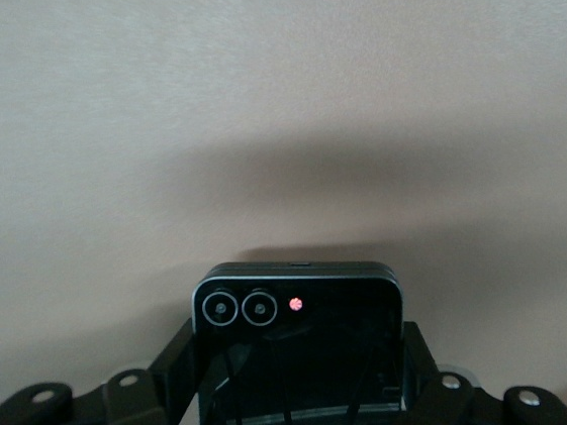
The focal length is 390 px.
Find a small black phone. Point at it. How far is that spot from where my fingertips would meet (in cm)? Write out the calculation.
Where the fingertips would meet: at (302, 335), depth ≈ 16.4 cm
Small black phone: at (299, 338), depth ≈ 13.8 cm
Forward = object depth - fingertip depth = 13.8 - 16.4 = -2.6 cm
Right of the fingertips ≈ 0.1 cm
Down from the fingertips ≈ -0.8 cm
Total distance = sqrt(forward^2 + right^2 + down^2) = sqrt((-2.6)^2 + 0.1^2 + (-0.8)^2) = 2.7 cm
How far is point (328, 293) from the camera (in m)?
0.138
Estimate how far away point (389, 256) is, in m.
0.179
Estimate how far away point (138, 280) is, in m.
0.171
